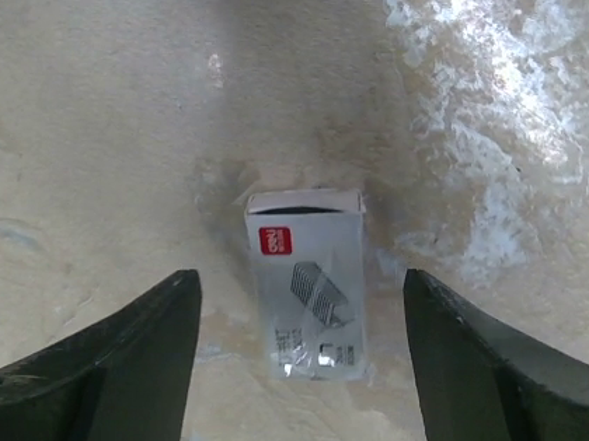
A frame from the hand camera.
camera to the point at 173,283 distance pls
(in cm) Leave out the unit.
13.1
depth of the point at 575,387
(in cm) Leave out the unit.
7.0
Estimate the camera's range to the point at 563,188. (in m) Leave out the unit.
0.151
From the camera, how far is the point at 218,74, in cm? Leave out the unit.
14.6
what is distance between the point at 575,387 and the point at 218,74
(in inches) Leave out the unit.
4.4
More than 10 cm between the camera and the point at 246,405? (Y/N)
Y
